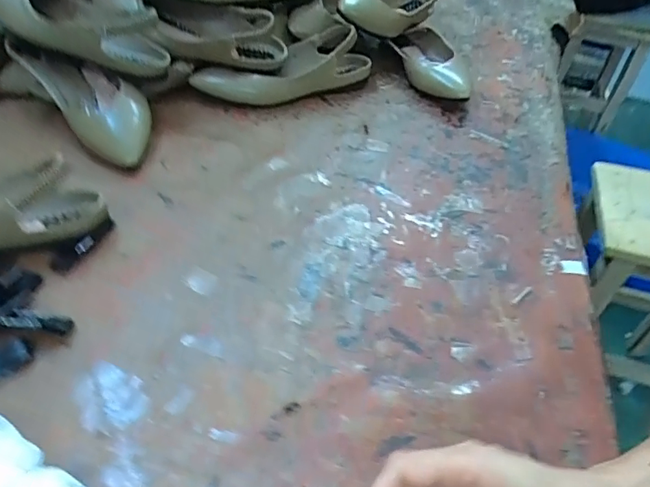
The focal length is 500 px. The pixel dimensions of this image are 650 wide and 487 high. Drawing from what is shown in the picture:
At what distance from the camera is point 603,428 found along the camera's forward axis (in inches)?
14.78

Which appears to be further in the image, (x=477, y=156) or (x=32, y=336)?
(x=477, y=156)

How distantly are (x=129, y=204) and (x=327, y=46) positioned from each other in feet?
1.219

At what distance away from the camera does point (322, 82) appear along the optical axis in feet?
2.177

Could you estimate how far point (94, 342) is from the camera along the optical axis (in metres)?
0.403

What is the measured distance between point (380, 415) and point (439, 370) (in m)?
0.064

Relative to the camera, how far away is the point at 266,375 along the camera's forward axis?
0.392 m

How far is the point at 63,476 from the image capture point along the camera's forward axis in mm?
311

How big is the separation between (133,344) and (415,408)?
229mm

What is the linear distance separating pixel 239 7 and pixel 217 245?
0.347 m

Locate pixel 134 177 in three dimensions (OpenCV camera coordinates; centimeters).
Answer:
(-20.9, -7.2, 54.8)

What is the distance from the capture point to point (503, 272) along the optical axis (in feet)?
1.576

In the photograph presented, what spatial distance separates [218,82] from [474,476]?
21.71 inches

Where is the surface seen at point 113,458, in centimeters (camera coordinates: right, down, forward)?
(-14.5, 14.8, 34.3)

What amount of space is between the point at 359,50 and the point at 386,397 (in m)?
0.520

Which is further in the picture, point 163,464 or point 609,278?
point 609,278

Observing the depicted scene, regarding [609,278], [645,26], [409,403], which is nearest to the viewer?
[409,403]

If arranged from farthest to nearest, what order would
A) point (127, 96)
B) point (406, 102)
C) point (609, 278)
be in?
point (609, 278)
point (406, 102)
point (127, 96)

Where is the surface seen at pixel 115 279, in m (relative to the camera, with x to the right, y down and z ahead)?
(-0.188, 0.032, 0.449)

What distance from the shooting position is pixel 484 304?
0.454 meters

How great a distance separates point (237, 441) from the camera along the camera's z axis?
0.356 m

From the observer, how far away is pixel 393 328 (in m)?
0.427

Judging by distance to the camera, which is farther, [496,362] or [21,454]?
[496,362]
